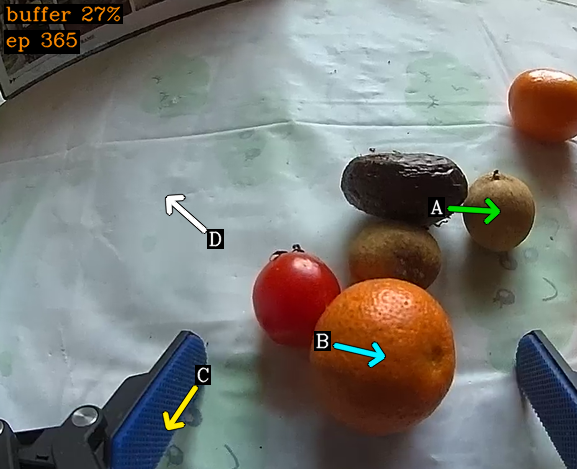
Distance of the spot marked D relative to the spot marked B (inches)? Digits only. 4.6
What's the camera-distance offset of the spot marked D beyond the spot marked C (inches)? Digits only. 2.7
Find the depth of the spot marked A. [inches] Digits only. 4.3
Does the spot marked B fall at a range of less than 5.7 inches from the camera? Yes
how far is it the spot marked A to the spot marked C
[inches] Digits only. 4.7
